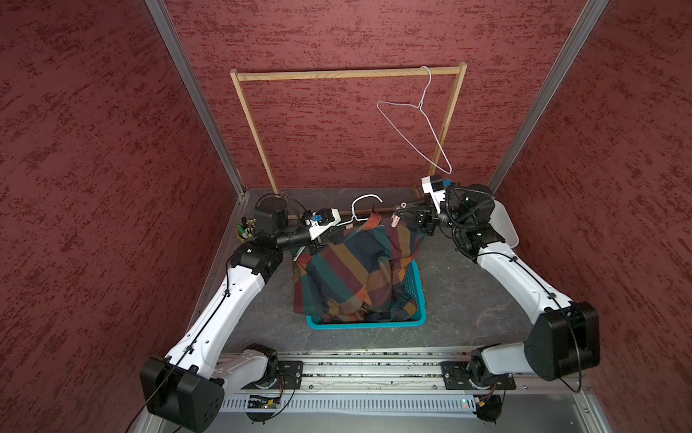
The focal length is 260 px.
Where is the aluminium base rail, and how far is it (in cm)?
(383, 388), 73.8 cm
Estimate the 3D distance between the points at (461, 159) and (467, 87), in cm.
31.2
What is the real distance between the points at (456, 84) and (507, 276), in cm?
52.7
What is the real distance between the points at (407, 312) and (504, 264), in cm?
32.9
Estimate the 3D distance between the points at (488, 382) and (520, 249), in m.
0.571
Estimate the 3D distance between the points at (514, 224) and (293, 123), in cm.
97.0
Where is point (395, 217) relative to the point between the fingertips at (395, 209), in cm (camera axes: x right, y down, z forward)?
0.2, 2.0, 0.7
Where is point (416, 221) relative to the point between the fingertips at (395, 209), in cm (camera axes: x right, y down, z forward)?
5.3, 3.2, -1.1
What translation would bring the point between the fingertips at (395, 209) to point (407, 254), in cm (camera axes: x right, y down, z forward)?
4.2, 12.7, 4.6
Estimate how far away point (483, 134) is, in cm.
103.7
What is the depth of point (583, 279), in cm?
76.7
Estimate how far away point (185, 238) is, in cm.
85.7
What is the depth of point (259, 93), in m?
0.908
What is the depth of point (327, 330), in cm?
83.5
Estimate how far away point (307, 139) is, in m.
1.050
